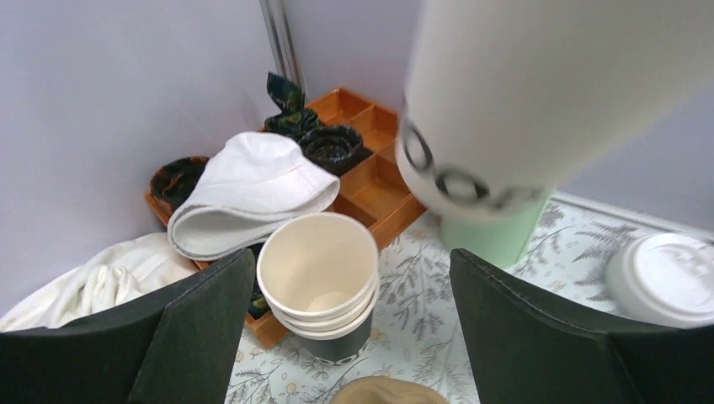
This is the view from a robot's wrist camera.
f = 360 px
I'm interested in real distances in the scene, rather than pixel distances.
range the point at <355, 334> to the point at <28, 105>: 36.1 cm.
farther from lens, the point at <28, 105> or the point at <148, 338>: The point at <28, 105>.
the point at <338, 367> depth (from camera): 35.0 cm.
est. distance the point at <279, 252> to the point at <148, 338>: 21.3 cm.
the point at <172, 183>/the point at <279, 252> farther from lens: The point at <172, 183>.
true distance the point at <338, 367> to the point at <340, 222>: 15.7 cm.
